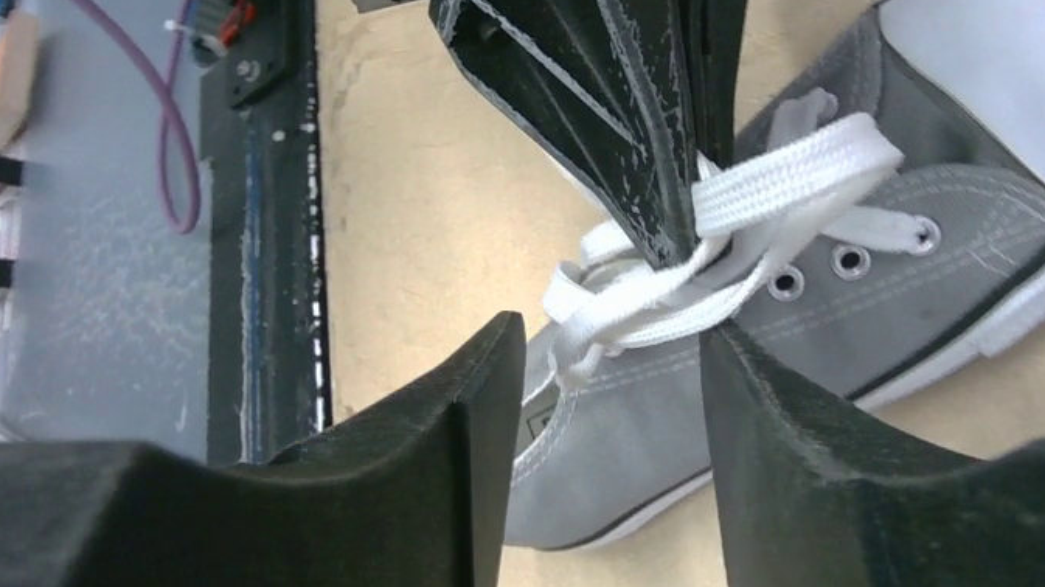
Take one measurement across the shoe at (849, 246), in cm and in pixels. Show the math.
True size ≈ 8.1 cm
Edge pixels: (751, 124), (950, 372)
Size in pixels = √((950 − 751)² + (372 − 124)²) = 318 px
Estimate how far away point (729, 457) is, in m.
0.114
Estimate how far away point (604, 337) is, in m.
0.164
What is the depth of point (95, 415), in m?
0.503
